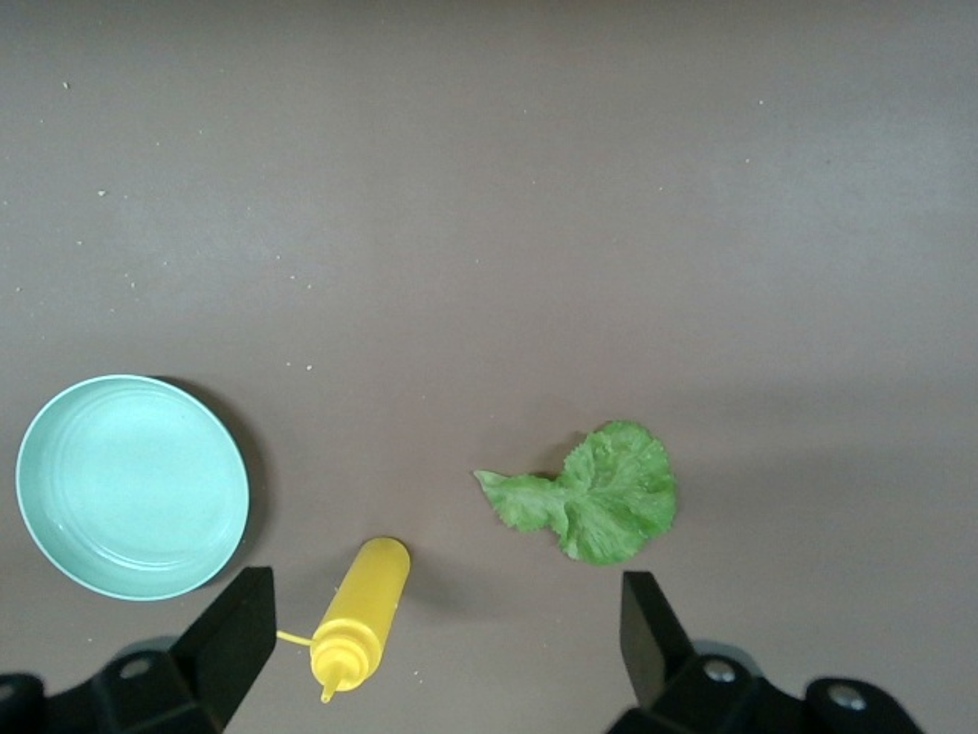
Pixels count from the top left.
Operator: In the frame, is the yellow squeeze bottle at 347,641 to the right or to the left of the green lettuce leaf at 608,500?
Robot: left
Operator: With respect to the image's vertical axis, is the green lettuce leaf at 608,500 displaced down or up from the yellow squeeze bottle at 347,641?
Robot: up
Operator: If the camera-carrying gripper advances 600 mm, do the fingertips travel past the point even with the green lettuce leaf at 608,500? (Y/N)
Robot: Y
